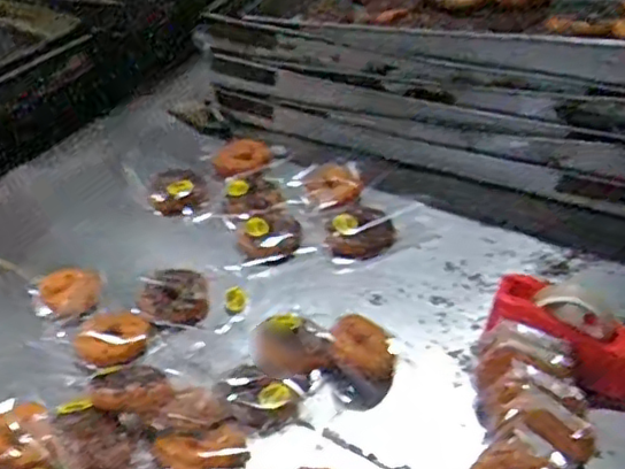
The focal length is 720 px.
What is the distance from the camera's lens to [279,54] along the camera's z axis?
3.947ft

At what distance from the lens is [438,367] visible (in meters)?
0.90

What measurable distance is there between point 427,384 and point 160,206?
534mm

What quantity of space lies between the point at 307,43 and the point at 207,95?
236 millimetres

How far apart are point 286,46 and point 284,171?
0.681ft

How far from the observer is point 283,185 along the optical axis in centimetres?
117.9

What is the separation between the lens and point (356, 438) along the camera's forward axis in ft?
2.73

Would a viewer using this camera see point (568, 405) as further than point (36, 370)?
No

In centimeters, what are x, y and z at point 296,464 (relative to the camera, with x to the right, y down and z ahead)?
(-1.8, 25.9, 79.7)

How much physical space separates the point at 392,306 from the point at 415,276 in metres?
0.06

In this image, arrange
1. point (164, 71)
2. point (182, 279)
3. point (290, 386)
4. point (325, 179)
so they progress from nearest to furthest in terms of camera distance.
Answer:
point (290, 386), point (182, 279), point (325, 179), point (164, 71)

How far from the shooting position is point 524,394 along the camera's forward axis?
762 mm

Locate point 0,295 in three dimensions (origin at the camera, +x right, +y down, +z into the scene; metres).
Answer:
(-0.445, 0.087, 0.982)

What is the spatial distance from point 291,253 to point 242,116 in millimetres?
327

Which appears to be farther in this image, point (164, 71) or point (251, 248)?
point (164, 71)

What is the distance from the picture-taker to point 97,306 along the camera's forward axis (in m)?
0.95

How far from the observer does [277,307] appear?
96.1cm

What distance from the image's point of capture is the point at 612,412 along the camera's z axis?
0.81m

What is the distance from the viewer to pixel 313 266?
1.04 metres

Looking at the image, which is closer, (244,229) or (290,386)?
(290,386)

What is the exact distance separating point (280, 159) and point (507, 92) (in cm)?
39.9

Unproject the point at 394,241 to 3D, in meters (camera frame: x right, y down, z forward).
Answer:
(0.118, 0.013, 1.090)

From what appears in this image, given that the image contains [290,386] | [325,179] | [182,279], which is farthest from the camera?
[325,179]
